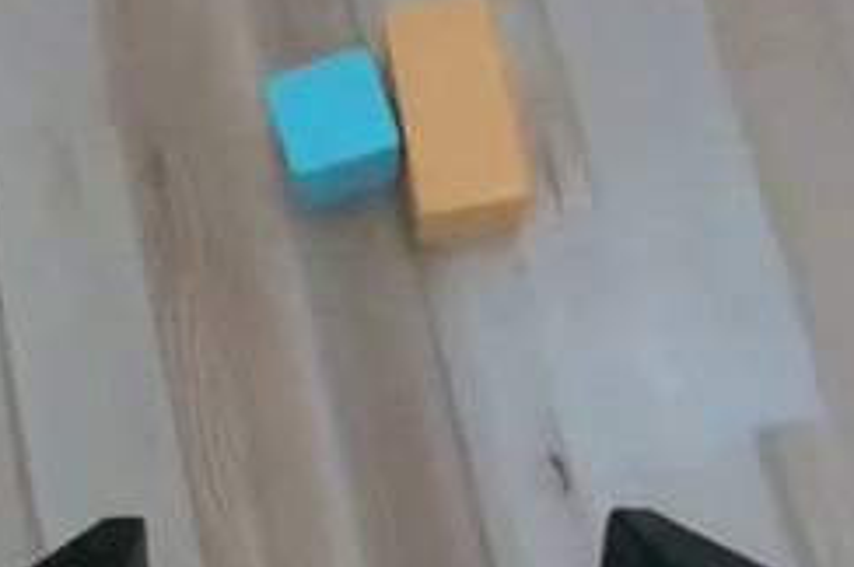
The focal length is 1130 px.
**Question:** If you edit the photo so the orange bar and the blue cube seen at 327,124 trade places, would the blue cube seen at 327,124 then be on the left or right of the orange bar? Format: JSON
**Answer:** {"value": "right"}

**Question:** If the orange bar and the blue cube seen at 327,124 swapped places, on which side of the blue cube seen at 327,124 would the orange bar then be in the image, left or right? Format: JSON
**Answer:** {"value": "left"}

